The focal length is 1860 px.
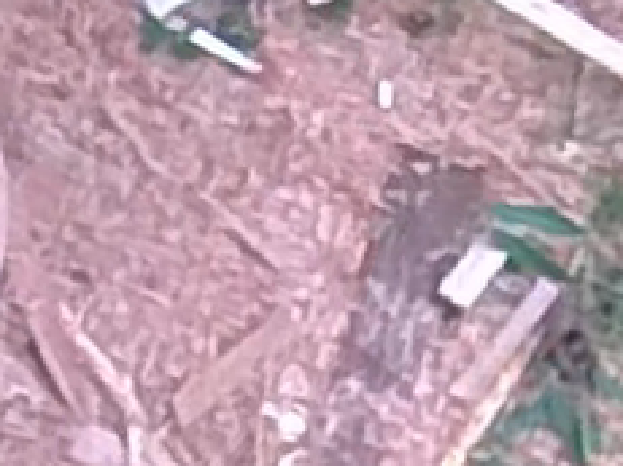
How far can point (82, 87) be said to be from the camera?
1.584 meters

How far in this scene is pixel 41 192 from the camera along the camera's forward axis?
1.484 meters

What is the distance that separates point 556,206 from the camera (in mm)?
1694

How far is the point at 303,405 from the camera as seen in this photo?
1529 millimetres

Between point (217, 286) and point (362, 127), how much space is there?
0.793ft

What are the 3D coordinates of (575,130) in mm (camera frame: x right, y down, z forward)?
(248, -96, 1746)

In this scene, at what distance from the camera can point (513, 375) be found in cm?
159.2

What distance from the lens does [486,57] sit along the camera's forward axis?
1.772 metres

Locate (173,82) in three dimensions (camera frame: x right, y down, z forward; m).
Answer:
(-0.120, -0.132, 1.638)

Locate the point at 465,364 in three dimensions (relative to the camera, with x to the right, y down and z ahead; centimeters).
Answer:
(13.1, 11.3, 158.8)

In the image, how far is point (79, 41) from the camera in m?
1.617

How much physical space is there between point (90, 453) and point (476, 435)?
33.4 cm

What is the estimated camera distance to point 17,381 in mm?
1422

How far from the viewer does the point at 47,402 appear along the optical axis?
143.4 cm
